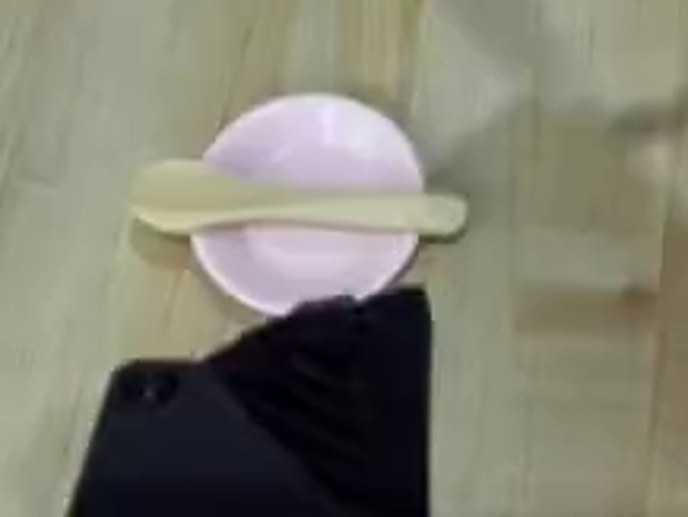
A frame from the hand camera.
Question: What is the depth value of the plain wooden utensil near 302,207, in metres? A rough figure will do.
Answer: Around 0.38 metres

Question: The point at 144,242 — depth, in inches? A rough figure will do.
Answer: Around 16 inches

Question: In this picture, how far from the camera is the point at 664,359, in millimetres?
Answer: Around 364 millimetres

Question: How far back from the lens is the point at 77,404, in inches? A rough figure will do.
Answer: Around 15 inches

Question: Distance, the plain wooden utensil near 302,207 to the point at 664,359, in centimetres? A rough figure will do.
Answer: Around 13 centimetres

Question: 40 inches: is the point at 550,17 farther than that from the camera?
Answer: No

